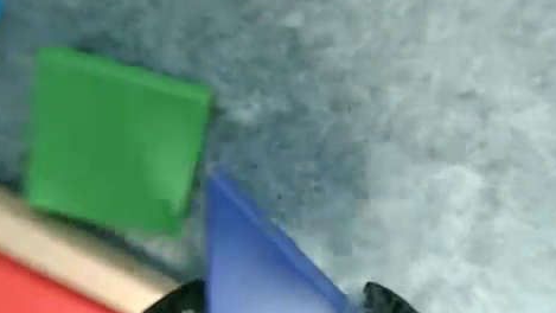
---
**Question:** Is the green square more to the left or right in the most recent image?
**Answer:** left

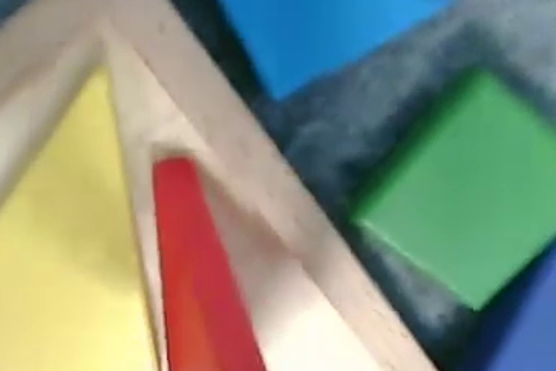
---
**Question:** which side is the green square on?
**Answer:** right

